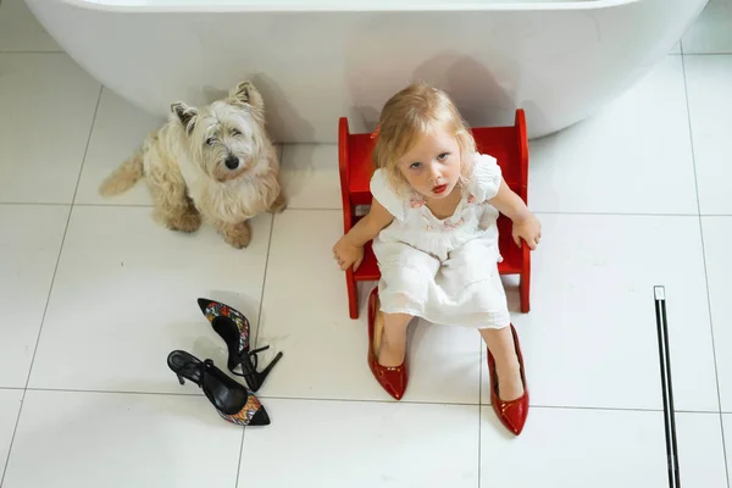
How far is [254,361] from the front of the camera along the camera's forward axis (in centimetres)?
188

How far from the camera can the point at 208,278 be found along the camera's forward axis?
200 cm

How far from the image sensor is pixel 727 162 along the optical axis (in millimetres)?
1991

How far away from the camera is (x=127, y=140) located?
218cm

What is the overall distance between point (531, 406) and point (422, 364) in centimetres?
27

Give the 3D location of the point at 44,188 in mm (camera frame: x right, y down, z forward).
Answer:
(-905, -156, 2156)

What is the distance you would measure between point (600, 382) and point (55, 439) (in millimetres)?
1321

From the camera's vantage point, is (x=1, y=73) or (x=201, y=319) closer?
(x=201, y=319)

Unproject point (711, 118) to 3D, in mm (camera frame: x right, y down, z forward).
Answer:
(924, -334, 2045)

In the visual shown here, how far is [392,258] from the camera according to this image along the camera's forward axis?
5.57 ft

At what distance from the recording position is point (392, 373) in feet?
5.92

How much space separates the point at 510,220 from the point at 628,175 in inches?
16.3

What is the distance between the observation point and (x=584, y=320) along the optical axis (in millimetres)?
1863

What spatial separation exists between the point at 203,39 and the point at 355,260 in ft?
1.96

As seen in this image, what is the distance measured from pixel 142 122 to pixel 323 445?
107 cm

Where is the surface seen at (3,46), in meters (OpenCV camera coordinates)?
(-1.12, -0.61, 2.37)

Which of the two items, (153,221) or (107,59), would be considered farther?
(153,221)

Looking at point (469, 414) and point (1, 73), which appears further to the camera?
point (1, 73)

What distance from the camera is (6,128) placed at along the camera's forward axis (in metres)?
2.25

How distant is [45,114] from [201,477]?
1181 millimetres

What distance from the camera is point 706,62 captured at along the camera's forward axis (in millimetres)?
2115
